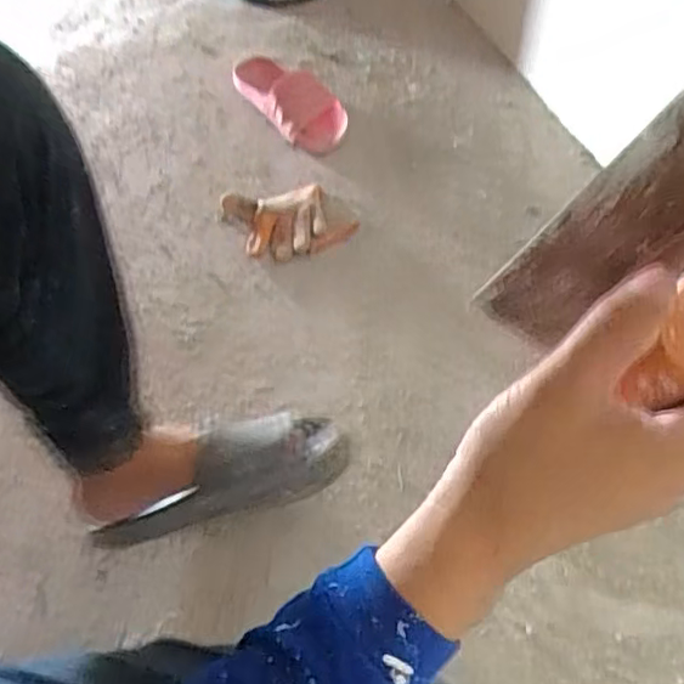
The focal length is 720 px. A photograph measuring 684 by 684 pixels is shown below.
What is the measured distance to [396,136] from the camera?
3.714 feet

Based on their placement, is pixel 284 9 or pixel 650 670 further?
pixel 284 9

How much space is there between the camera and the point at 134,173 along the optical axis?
1.136 metres

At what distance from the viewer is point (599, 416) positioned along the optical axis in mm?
260

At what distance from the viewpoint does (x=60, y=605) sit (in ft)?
2.413

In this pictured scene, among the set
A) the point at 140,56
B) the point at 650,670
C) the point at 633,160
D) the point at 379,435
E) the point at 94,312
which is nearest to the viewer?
the point at 633,160

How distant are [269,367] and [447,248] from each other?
11.82 inches

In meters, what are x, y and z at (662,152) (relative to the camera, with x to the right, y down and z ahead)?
(0.128, -0.075, 0.285)

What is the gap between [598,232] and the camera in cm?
31.8

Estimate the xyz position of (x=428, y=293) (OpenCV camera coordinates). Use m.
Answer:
(0.114, -0.064, 0.955)

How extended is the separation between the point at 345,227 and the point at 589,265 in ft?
2.278

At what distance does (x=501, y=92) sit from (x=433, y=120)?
119mm

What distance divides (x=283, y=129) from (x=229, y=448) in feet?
2.055

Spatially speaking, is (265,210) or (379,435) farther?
(265,210)

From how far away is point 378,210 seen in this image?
101.0 cm

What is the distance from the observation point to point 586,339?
10.32 inches

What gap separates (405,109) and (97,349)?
2.844 ft

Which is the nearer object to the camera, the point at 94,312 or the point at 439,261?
the point at 94,312

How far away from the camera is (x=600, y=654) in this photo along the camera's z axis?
0.660 metres

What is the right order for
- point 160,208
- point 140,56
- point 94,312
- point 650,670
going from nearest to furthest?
point 94,312, point 650,670, point 160,208, point 140,56

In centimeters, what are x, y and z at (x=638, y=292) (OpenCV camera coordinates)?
(10.9, -1.8, 26.4)

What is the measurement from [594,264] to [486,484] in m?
0.134

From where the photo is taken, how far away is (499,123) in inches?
43.47
